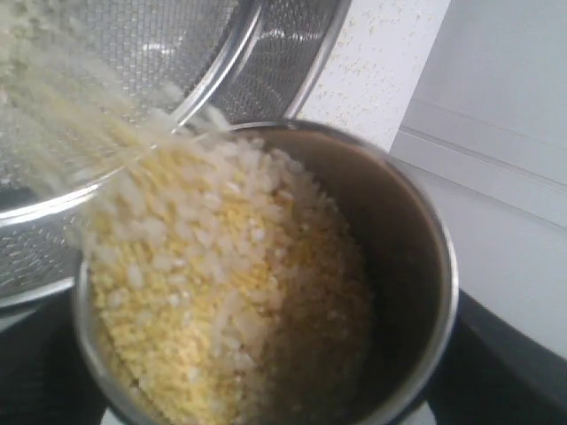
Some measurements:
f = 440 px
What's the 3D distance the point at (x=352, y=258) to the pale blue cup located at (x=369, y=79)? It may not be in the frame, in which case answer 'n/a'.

n/a

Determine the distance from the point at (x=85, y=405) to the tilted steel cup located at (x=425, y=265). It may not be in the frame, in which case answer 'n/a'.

~7.7 centimeters.

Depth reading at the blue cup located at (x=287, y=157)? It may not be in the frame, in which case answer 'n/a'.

n/a

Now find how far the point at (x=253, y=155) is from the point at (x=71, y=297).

~5.0 centimeters.

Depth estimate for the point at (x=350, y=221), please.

~11.5 centimeters.

